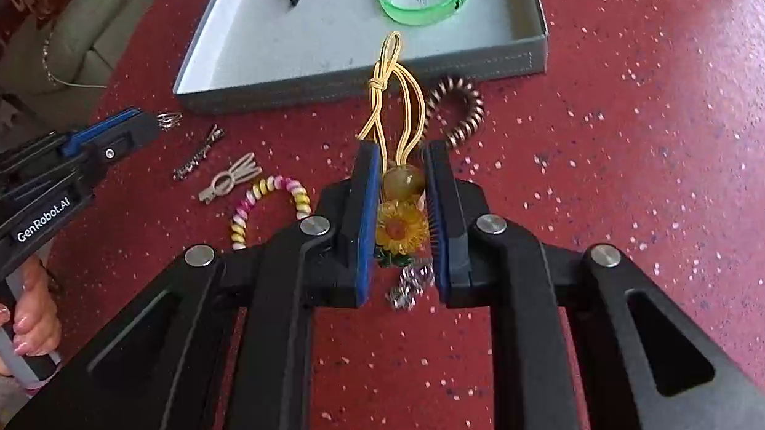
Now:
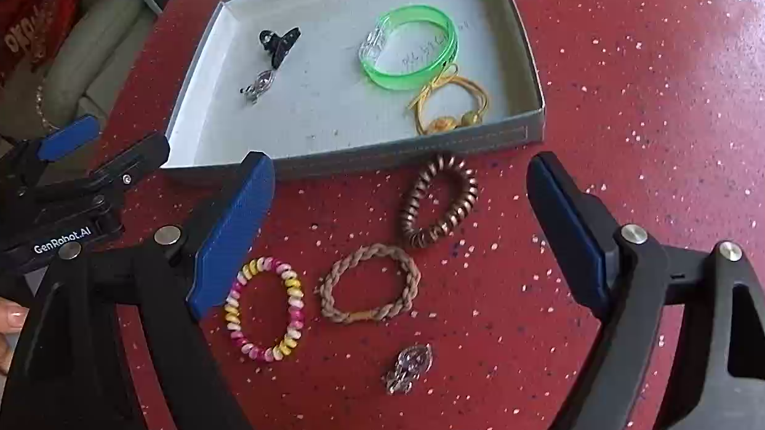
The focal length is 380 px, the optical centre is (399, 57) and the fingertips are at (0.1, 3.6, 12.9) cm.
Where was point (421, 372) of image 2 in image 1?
[424, 288]
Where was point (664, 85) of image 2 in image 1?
[659, 33]
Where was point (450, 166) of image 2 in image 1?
[458, 87]
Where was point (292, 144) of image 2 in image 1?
[307, 68]
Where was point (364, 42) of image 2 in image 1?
out of view
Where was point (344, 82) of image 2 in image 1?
[360, 15]
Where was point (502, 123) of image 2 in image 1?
[507, 46]
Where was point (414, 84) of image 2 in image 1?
[427, 19]
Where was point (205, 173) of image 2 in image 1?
[220, 96]
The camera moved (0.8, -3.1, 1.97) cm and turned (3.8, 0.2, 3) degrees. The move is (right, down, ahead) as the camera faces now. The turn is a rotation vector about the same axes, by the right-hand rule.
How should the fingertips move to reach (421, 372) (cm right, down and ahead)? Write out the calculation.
Same point in image 1: (424, 288)
Lens distortion: too large to triangulate
Depth ~ 14.8 cm
Right of the camera ~ 1.2 cm
Down from the camera ~ 16.6 cm
From the fingertips = (right, down, depth) - fingertips = (1.2, 16.6, 14.8) - (0.1, 3.6, 12.9) = (1.1, 13.0, 1.9) cm
Would closing now pinch that exact spot? no
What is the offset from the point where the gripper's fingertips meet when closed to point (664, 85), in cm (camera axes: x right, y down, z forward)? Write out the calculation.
Same point in image 1: (659, 33)
Lens distortion: too large to triangulate
Depth ~ 20.8 cm
Right of the camera ~ 17.8 cm
Down from the camera ~ 1.8 cm
From the fingertips = (right, down, depth) - fingertips = (17.8, 1.8, 20.8) - (0.1, 3.6, 12.9) = (17.7, -1.8, 7.9) cm
Would closing now pinch that exact spot? no
